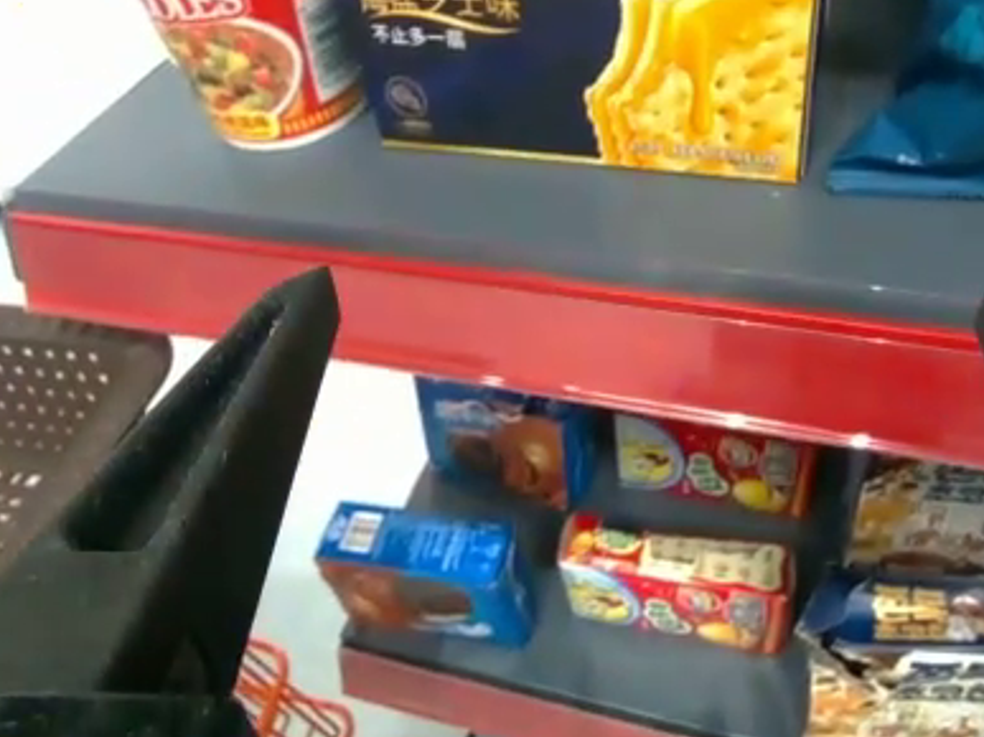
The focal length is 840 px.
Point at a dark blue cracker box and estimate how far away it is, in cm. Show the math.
Position in the image: (420, 570)
Opposite edges: (316, 558), (530, 588)
Span in the image = √((530 − 316)² + (588 − 558)²) = 216 px
Physical span ≈ 14.9 cm
Depth = focal length × physical span / span in the image = 840 × 14.9 / 216 = 57.9 cm
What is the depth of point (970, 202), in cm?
27.3
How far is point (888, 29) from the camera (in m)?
0.358
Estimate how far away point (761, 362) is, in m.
0.256
